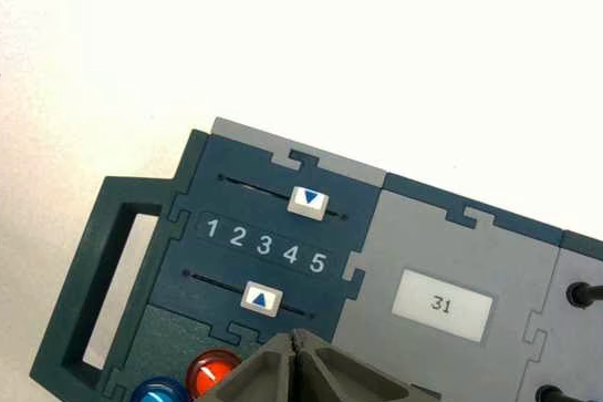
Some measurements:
Quick check: width of the small display at pixel 443,302? In cm, please. Return JSON. -> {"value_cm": 2.5}
How long is the small display at pixel 443,302 please? In cm, please. Return JSON. -> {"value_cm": 4.8}
please estimate depth for the top slider at pixel 308,198
In cm, please. Return JSON. -> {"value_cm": 23.8}
